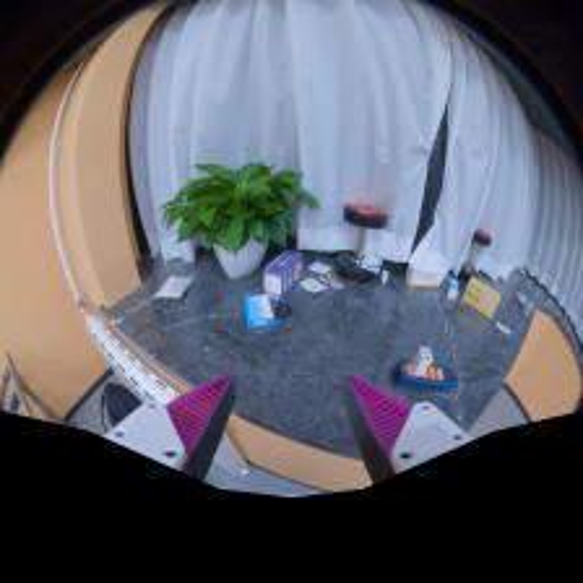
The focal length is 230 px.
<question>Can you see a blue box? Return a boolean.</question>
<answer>True</answer>
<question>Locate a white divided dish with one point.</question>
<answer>Not in the image</answer>
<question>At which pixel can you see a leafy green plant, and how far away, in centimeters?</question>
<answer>(238, 204), 57 cm</answer>
